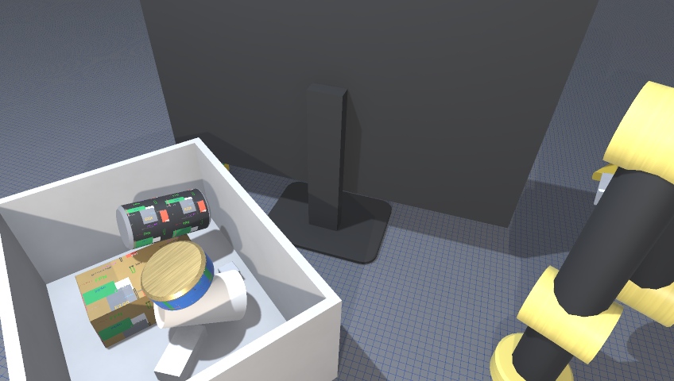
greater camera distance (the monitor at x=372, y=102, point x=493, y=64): The monitor at x=372, y=102.
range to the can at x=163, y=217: 0.613 metres.
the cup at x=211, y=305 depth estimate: 0.568 metres.
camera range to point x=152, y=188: 0.692 metres.
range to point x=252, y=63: 0.645 metres.
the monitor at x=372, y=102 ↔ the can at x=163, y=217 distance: 0.348 metres.
